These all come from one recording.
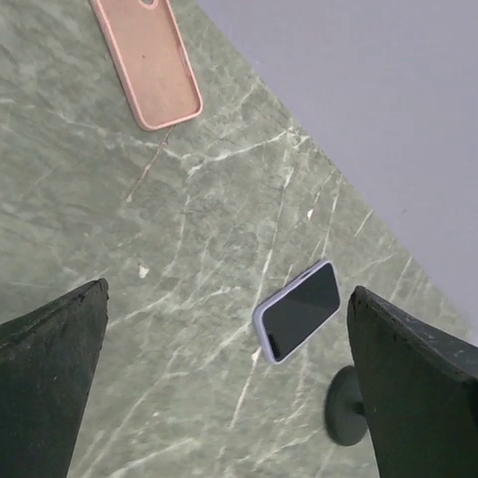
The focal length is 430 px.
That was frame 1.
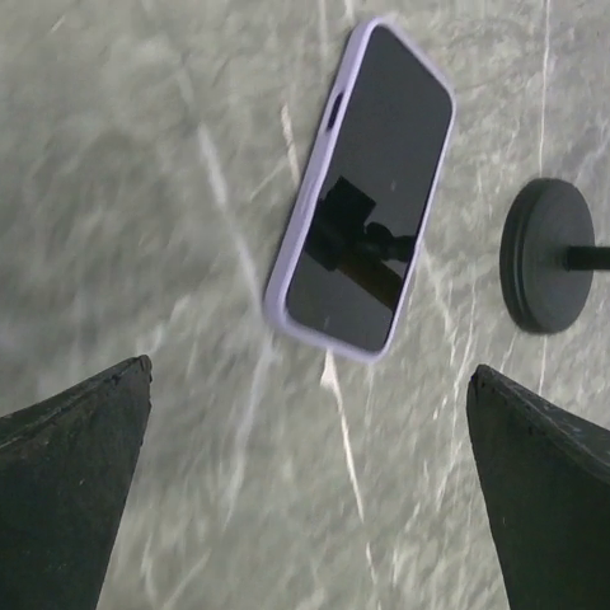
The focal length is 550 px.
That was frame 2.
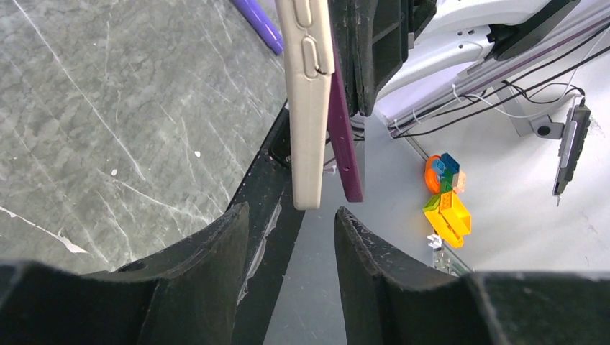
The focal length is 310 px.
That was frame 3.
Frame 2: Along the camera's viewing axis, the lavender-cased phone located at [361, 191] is 250 millimeters out.
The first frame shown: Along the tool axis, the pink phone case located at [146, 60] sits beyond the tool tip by 303 millimeters.
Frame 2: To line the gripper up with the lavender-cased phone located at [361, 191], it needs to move 19 millimeters to the right.
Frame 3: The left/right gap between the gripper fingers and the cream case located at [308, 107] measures 7 millimeters to the right.
